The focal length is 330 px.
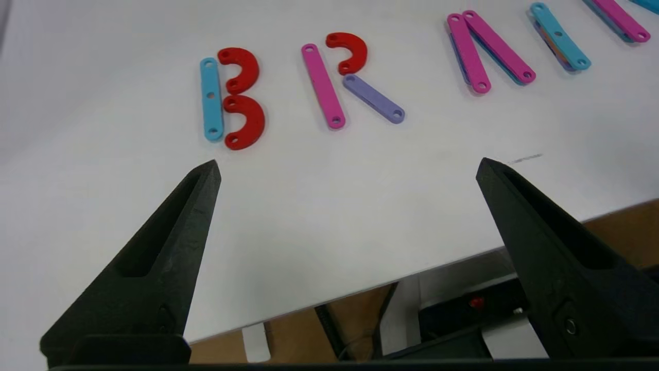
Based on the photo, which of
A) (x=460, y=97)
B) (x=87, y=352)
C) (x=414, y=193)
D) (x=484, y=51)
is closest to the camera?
(x=87, y=352)

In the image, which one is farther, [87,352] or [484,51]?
[484,51]

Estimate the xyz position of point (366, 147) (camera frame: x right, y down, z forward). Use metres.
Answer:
(0.042, -0.036, 0.342)

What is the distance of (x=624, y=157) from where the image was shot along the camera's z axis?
1.070 ft

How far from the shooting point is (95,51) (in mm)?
420

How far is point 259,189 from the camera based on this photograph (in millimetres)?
326

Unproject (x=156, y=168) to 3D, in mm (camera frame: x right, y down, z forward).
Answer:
(-175, -15, 341)

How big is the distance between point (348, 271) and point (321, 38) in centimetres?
28.4

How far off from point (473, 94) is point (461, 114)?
3.2cm

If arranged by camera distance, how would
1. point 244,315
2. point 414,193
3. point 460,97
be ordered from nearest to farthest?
1. point 244,315
2. point 414,193
3. point 460,97

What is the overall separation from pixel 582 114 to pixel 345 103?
0.828ft

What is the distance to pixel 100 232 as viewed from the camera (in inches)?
12.36

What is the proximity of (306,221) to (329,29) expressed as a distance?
0.831ft

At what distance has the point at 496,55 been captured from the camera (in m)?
0.385

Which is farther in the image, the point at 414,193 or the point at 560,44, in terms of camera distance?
the point at 560,44

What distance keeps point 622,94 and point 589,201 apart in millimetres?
146

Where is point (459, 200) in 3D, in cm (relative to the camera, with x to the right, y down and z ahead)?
(12.6, 1.7, 31.4)

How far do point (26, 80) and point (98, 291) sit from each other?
0.485 m

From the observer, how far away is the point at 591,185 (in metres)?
0.315

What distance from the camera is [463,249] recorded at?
293mm

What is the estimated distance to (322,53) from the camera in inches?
15.75

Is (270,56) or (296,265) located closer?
(296,265)

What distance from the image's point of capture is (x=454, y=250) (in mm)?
293
